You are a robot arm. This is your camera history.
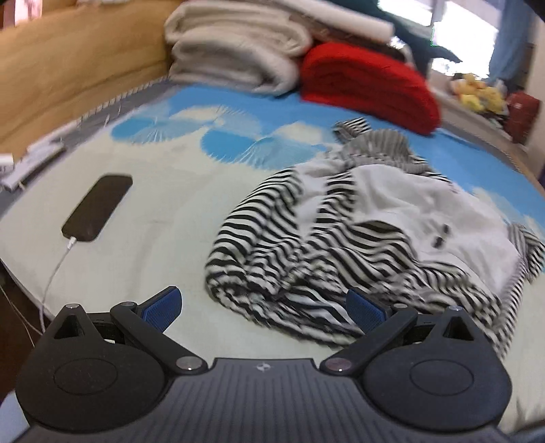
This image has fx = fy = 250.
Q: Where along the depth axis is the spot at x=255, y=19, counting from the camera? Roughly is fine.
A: Roughly 72 cm.
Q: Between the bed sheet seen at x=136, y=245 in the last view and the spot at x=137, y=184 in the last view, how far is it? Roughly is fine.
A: Roughly 15 cm.
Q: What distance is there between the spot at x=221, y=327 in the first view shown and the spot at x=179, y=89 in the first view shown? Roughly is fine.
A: Roughly 92 cm.
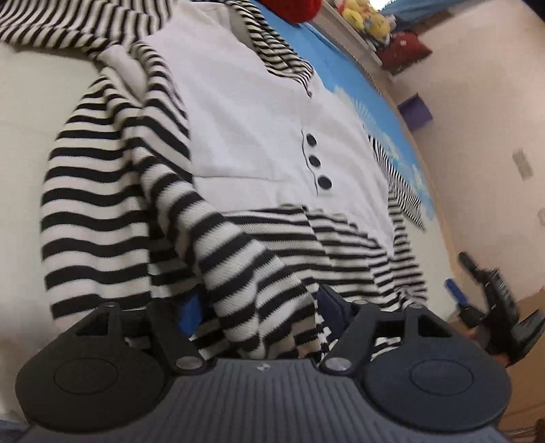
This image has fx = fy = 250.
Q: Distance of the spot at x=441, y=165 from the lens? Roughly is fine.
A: Roughly 127 cm.
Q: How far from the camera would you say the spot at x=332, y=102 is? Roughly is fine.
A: Roughly 49 cm.
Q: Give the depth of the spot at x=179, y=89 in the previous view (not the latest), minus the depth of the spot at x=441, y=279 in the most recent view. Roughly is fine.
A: 16 cm.
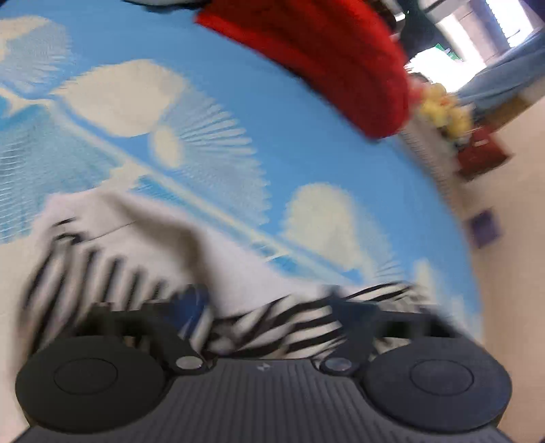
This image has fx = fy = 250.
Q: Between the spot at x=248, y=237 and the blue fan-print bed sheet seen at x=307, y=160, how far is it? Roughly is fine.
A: Roughly 18 cm.
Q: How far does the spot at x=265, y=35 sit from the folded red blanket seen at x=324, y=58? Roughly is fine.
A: Roughly 13 cm.
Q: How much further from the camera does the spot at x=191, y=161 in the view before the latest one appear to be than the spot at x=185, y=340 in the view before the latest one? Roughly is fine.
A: Roughly 11 cm.
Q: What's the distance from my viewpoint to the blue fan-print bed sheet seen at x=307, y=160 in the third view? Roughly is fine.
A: Roughly 36 cm.
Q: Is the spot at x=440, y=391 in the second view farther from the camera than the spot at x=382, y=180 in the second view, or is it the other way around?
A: The spot at x=382, y=180 in the second view.
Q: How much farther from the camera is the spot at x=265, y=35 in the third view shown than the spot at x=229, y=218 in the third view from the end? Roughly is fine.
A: 9 cm.
